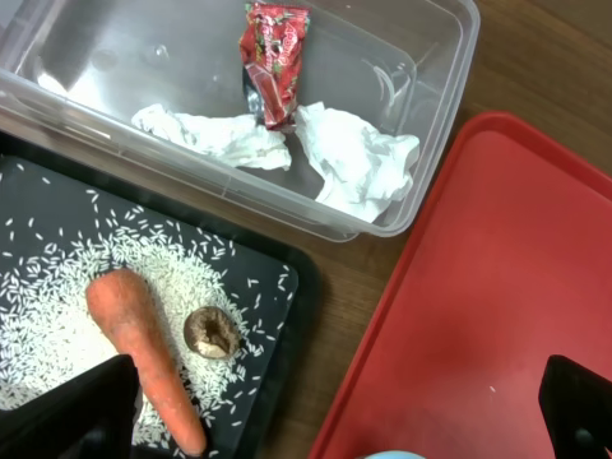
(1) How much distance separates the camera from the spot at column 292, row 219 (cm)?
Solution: 34.7 cm
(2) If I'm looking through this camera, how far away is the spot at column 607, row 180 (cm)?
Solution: 38.2 cm
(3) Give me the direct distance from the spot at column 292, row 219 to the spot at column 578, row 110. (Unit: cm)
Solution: 32.1 cm
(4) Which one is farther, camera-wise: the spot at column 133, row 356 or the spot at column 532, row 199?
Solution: the spot at column 532, row 199
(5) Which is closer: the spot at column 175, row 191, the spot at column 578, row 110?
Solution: the spot at column 175, row 191
